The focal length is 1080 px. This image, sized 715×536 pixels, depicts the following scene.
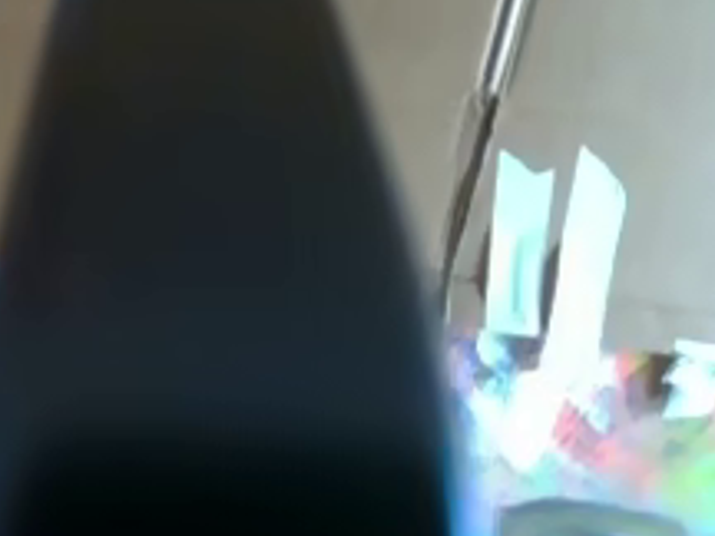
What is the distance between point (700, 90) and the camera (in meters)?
0.982

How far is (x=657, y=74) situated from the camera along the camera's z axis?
0.971m

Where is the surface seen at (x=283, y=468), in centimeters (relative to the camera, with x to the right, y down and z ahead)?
(-0.3, 0.8, 4.4)

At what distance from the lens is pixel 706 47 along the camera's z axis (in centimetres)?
96.7

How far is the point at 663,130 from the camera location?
993mm

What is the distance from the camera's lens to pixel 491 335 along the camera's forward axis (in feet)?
3.478

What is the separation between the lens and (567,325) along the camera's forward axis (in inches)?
42.03

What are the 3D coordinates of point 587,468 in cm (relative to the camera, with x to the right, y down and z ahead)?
(22.9, 20.6, 114.5)

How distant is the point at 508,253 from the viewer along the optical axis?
1.025 m

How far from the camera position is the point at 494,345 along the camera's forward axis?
1.066 m

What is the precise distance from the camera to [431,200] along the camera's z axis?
0.991 meters
